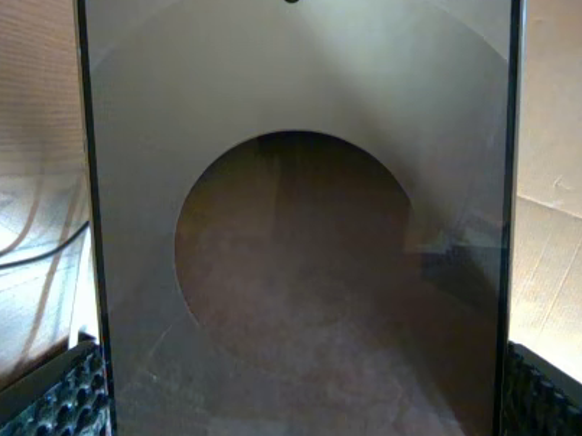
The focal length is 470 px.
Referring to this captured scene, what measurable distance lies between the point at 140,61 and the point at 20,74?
0.306 meters

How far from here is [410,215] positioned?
0.087m

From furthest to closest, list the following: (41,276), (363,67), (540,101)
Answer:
(540,101)
(41,276)
(363,67)

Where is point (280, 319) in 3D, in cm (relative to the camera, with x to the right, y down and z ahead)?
(-0.2, 2.0, 9.1)

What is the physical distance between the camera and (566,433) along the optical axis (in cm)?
7.2

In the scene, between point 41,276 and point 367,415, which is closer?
point 367,415

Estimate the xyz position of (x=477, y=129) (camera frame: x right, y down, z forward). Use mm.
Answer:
(34, -16, 83)

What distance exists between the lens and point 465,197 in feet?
0.282

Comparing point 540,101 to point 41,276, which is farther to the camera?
point 540,101

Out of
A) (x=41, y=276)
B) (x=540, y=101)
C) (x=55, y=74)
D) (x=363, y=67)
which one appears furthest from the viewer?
(x=540, y=101)

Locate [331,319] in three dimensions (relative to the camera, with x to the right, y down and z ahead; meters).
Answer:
(0.008, 0.019, 0.091)

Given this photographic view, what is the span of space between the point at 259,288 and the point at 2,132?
0.324 meters

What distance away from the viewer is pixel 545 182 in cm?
78.2

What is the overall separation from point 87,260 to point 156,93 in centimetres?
49.6

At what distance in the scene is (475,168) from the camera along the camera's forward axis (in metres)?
0.085

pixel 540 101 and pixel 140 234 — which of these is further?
pixel 540 101

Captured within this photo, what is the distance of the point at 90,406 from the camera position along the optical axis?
0.314ft

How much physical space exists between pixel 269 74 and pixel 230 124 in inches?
0.45

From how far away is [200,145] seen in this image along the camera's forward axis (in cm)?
8.6

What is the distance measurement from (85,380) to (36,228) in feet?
1.239

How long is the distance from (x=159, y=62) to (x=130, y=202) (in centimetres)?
2.7

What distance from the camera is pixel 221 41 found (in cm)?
8.2

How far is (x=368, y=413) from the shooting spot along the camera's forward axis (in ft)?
0.307
